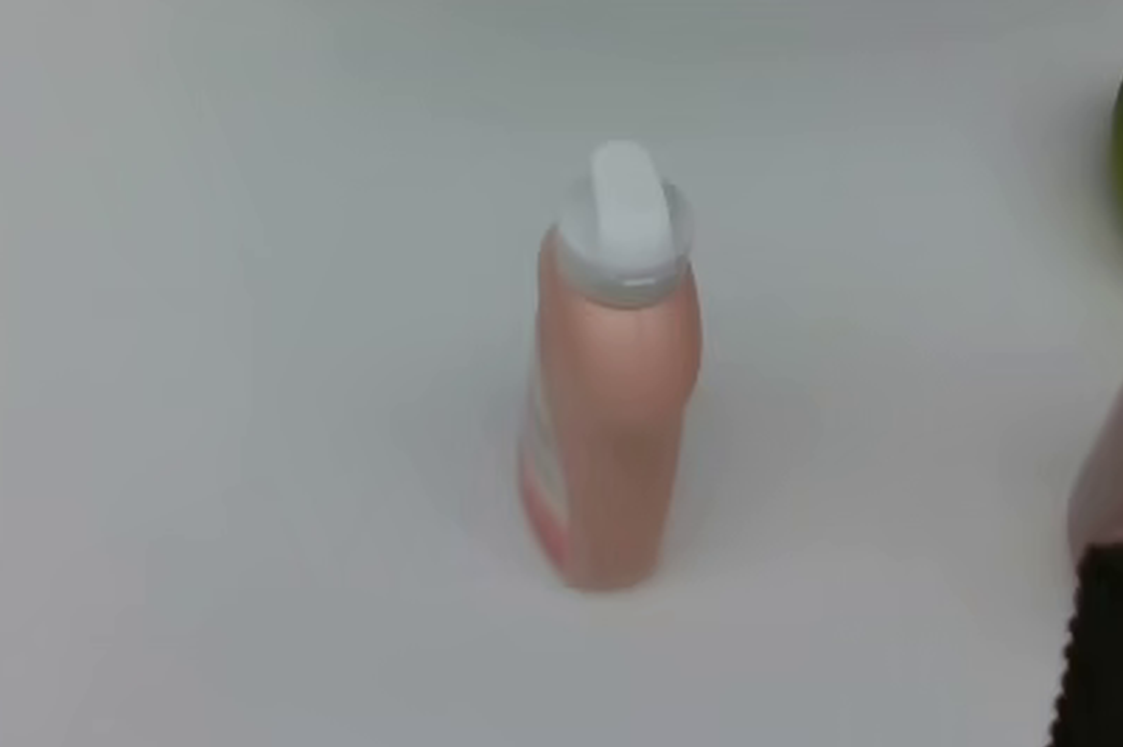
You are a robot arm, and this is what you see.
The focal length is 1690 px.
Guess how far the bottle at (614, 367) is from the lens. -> Approximately 0.34 m.
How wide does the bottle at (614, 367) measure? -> Just about 0.03 m.
